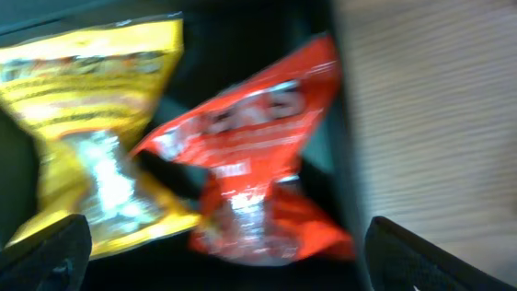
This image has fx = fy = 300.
**Is the yellow seed packet at (76, 82) closest to the left or right edge of the photo?
A: right
B: left**
B

**If the yellow seed packet at (76, 82) were moved to the opposite side of the gripper, would it then be to the right of the gripper from the camera's view?
A: no
B: yes**
B

